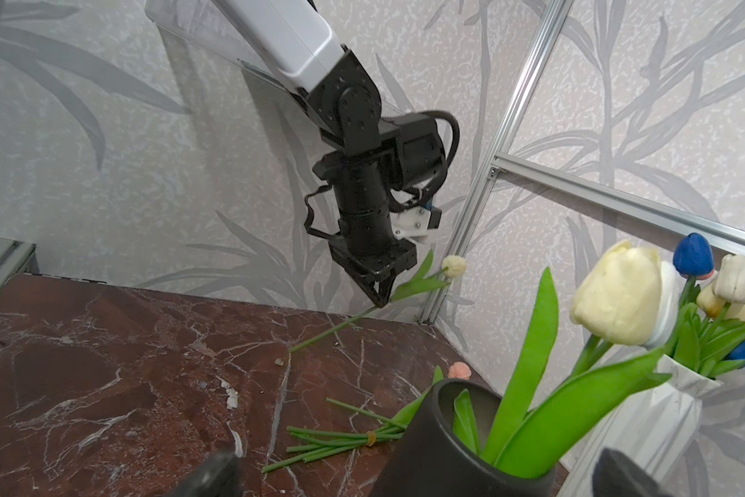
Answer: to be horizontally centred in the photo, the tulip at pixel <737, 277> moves left.
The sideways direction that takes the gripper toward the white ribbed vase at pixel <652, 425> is right.
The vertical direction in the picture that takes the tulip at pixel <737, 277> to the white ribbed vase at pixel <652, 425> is down.
